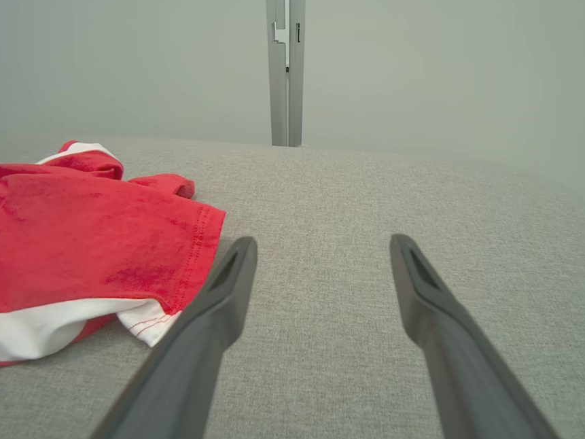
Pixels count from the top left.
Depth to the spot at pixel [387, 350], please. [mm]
about 209 mm
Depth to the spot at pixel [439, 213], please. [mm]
about 332 mm
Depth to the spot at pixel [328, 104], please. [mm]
about 760 mm
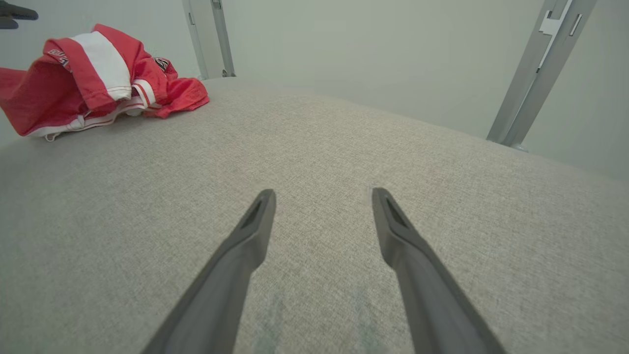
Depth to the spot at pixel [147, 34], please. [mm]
about 802 mm
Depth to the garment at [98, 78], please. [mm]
about 292 mm
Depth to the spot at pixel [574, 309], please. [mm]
about 130 mm
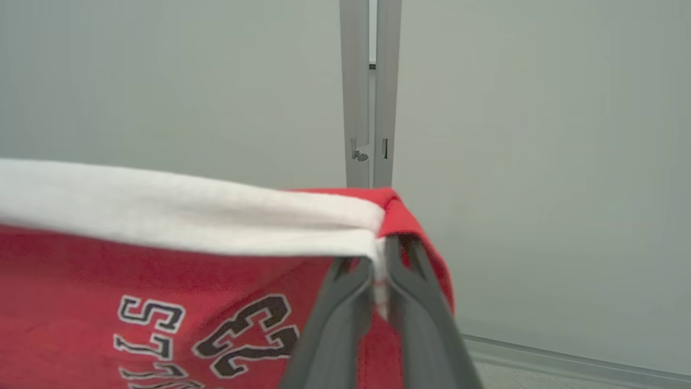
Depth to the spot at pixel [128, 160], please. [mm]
about 695 mm
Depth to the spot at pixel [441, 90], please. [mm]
about 513 mm
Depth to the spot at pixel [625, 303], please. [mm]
about 603 mm
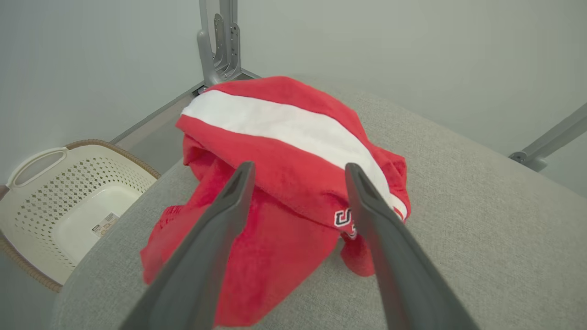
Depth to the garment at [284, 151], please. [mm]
about 140 mm
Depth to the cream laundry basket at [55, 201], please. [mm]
about 470 mm
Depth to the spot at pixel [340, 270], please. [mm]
about 206 mm
